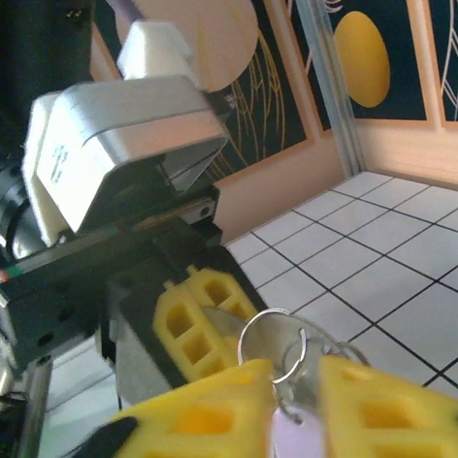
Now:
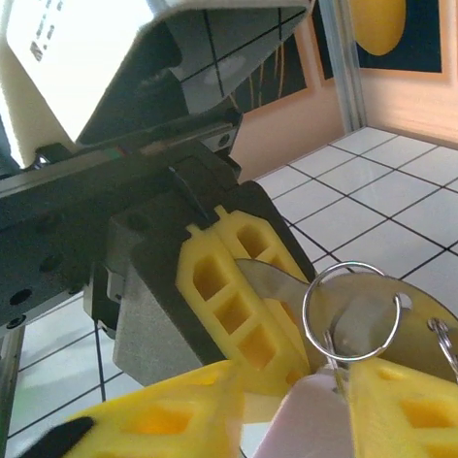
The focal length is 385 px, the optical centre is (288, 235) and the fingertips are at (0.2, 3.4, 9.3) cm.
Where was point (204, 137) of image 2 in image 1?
[188, 210]
